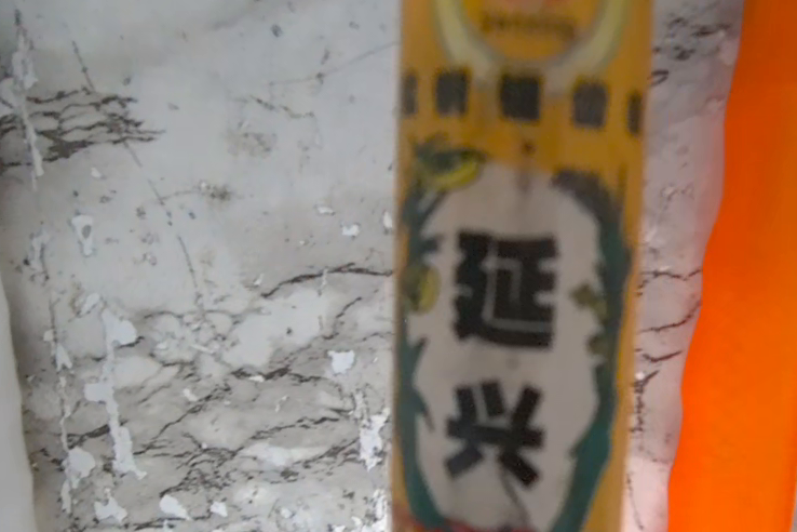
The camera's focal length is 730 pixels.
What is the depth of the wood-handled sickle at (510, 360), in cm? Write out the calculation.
Real size ≈ 2.0 cm
Edges: (394, 357), (632, 364)
Apparent size = sqrt((632 - 394)^2 + (364 - 357)^2) = 238 px
Distance = focal length * real size / apparent size = 730 * 2.0 / 238 = 6.1 cm
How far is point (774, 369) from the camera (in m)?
0.157
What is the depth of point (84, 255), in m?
0.191
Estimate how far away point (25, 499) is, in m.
0.194
